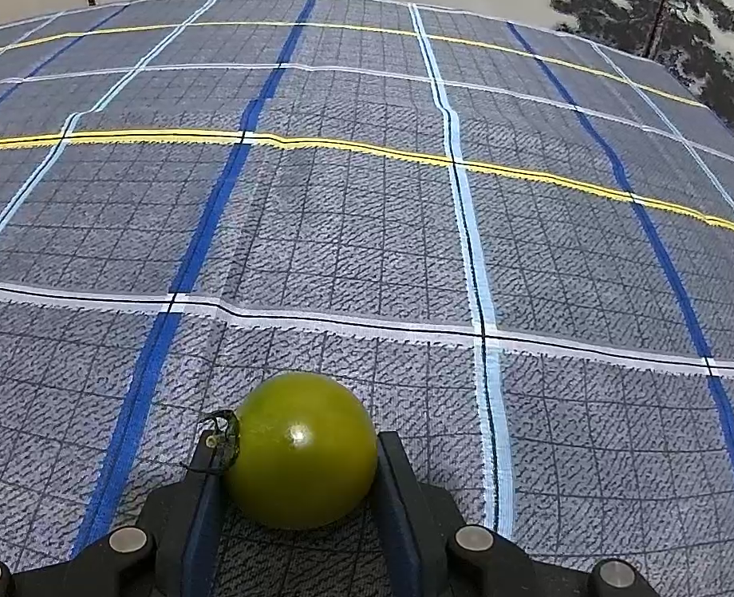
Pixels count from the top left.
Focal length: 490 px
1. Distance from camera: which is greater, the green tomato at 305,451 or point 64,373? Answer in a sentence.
Point 64,373 is further away.
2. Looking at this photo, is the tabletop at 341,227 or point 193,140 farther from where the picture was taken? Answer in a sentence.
I'd go with point 193,140.
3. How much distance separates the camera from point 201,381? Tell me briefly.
Depth: 0.136 m.
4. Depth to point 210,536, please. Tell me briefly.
Somewhere near 0.083 m.
